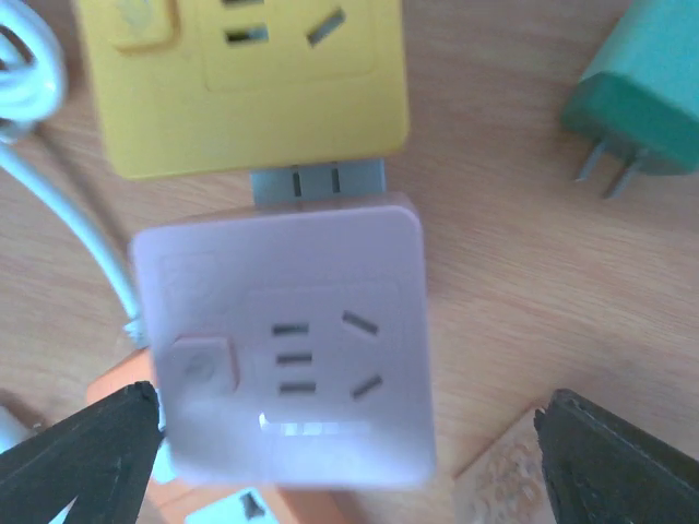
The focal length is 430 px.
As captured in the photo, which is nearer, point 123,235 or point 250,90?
point 250,90

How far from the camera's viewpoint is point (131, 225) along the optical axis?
17.8 centimetres

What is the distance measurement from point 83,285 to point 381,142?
0.166 metres

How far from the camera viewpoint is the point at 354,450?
0.089 meters

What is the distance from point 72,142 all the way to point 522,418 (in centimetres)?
21.5

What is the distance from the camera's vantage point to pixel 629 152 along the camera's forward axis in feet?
0.452

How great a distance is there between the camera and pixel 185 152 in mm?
81

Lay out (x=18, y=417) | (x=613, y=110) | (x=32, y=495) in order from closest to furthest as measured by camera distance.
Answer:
(x=32, y=495) → (x=613, y=110) → (x=18, y=417)

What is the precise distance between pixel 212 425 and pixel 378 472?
0.037 m

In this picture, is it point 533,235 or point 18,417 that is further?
point 18,417

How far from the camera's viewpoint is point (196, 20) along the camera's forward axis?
76mm

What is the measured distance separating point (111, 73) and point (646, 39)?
139 mm

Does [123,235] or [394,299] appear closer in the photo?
[394,299]

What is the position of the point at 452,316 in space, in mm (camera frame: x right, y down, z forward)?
(42, 23, 169)

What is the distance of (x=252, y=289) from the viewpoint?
0.278 feet

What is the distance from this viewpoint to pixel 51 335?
0.192 meters

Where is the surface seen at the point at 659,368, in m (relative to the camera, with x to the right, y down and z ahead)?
(0.121, 0.042, 0.165)

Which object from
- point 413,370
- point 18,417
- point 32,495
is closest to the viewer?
point 32,495

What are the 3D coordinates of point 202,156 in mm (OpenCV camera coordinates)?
(-27, -19, 80)

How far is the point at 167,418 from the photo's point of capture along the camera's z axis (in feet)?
0.304

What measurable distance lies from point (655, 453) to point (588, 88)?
0.356ft

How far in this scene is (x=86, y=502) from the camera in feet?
0.245

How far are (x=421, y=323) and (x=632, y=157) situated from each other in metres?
0.108
